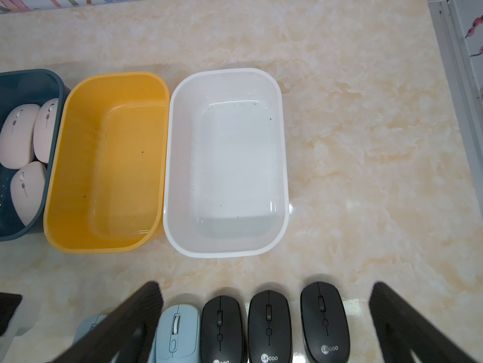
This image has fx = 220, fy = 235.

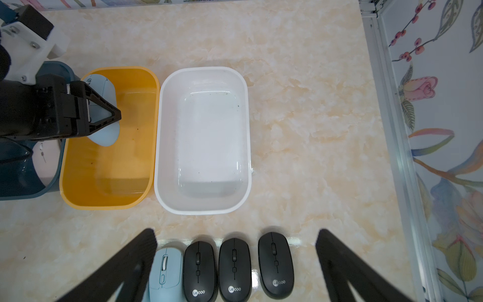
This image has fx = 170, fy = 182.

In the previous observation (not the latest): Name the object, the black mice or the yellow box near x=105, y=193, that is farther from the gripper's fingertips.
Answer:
The yellow box
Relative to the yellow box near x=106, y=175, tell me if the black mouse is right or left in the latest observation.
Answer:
Right
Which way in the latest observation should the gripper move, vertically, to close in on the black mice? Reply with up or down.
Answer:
Down
